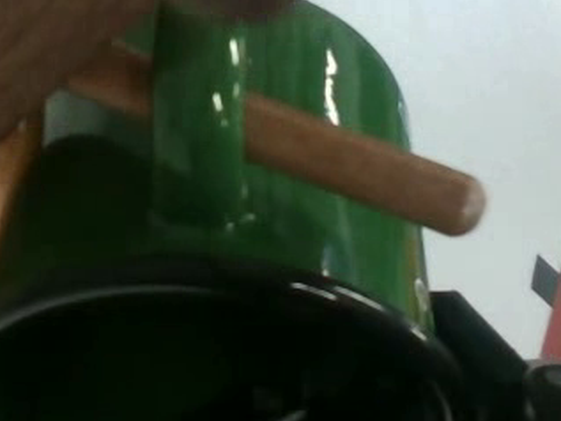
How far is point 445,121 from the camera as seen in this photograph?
430 mm

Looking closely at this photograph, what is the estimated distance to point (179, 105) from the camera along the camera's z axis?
133mm

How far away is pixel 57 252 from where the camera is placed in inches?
5.48

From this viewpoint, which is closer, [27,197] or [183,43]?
[183,43]

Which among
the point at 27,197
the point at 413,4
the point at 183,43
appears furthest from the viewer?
the point at 413,4

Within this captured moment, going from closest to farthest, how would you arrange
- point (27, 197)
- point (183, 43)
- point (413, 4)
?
point (183, 43) → point (27, 197) → point (413, 4)

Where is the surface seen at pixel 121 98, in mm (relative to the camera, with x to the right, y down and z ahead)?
(-22, -16, 147)

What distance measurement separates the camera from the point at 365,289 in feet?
0.463

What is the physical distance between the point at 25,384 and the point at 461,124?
0.939 feet

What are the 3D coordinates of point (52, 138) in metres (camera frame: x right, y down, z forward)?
(-0.034, -0.011, 0.159)

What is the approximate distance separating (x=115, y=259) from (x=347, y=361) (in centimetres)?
3.5

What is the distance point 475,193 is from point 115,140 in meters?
0.051

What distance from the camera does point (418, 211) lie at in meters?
0.145

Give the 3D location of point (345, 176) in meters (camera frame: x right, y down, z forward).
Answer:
(0.009, -0.005, 0.145)

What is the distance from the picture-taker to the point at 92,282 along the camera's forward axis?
13.2 cm

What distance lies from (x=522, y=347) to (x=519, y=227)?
5.1cm

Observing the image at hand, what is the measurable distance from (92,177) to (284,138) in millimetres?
27

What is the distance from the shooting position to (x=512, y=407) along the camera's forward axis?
0.478 feet

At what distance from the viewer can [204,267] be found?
13.3 cm

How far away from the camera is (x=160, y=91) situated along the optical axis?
5.25 inches

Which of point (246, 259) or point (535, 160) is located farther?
point (535, 160)
